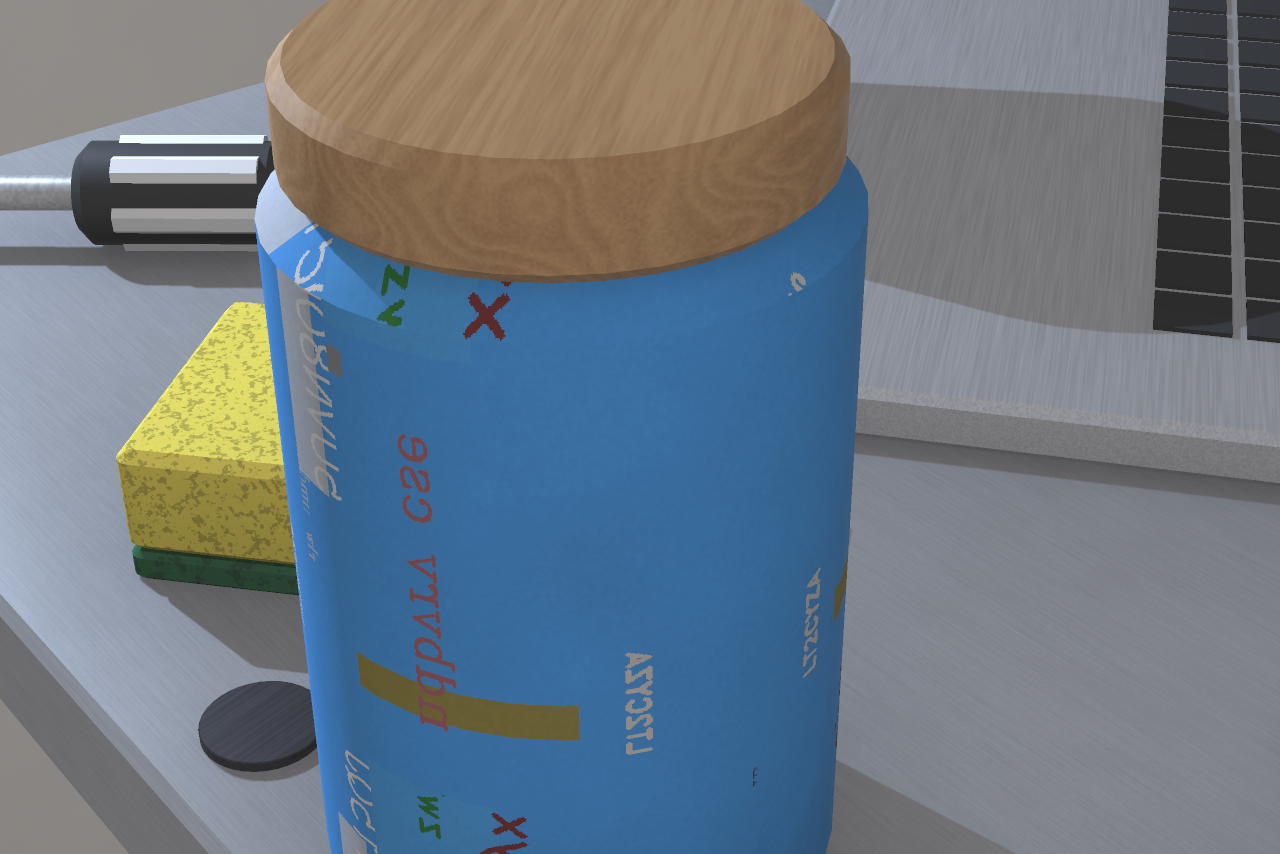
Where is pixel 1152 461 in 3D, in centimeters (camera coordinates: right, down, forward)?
(10.0, 0.7, 39.4)

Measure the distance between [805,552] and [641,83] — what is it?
63 millimetres

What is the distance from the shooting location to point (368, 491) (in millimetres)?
243

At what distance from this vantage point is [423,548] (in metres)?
0.242

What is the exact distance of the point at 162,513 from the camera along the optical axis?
35.9 cm

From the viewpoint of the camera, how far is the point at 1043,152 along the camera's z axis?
49.6 cm

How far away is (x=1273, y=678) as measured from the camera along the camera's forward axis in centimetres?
34.3

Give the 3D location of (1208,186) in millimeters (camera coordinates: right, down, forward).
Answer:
(134, -57, 477)

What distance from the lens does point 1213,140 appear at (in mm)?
499

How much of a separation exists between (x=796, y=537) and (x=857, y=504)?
0.450ft

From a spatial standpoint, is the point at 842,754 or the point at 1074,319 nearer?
the point at 842,754

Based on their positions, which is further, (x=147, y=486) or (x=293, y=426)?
(x=147, y=486)

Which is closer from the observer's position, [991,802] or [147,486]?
[991,802]

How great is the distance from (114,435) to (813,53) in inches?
8.53

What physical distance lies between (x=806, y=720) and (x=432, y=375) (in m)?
0.079

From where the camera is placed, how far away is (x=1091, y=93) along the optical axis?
52.7cm

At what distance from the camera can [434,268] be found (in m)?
0.225

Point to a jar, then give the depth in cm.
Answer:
(567, 417), 22.8 cm
